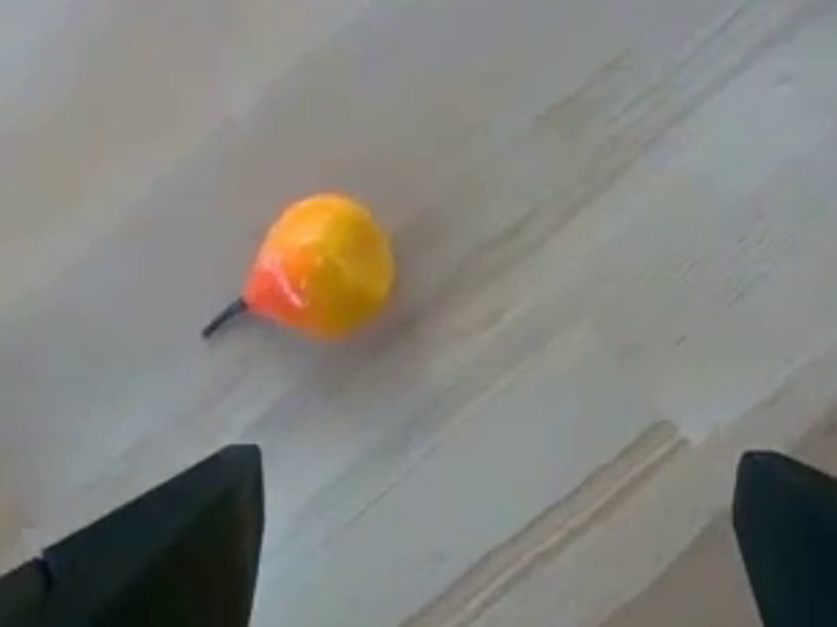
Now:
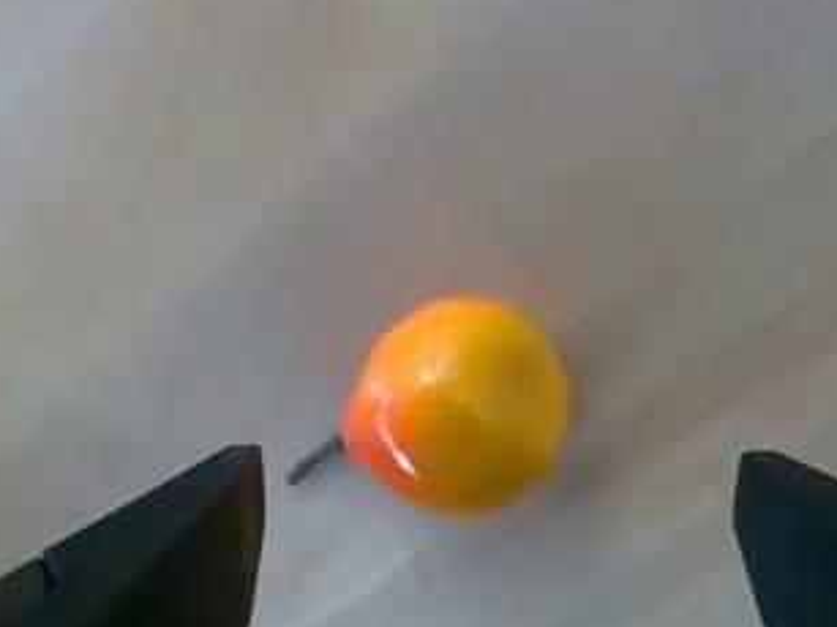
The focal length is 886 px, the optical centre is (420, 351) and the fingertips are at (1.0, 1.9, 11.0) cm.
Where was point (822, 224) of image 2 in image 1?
[556, 156]
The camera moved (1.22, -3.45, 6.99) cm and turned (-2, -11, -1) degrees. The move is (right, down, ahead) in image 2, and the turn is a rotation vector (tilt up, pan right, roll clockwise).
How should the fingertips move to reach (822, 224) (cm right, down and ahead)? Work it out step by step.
Same point in image 1: (556, 156)
Lens distortion: small
Without the rotation = (556, 156) rotated by (2, 11, 1) degrees = (744, 117)
Shift in y = 117 - 224 = -107 px
Pixels from centre = 117 - 351 = -234 px
Depth = (focal length * move down - pixels from centre * move ahead) / shift = (886 * (-3.45) - (-234) * 6.99) / (-107) = (-3056.7 - (-1635.66)) / (-107) = -1421.04 / (-107) = 13.3 cm
Right of the camera = (x - centre x) * depth / focal length = (822 - 420) * 13.3 / 886 = 6.0 cm
Down from the camera = (y - centre y) * depth / focal length = (224 - 351) * 13.3 / 886 = -1.9 cm
From the fingertips = (right, down, depth) - fingertips = (6.0, -1.9, 13.3) - (1.0, 1.9, 11.0) = (5.0, -3.8, 2.3) cm
Between the fingers? no
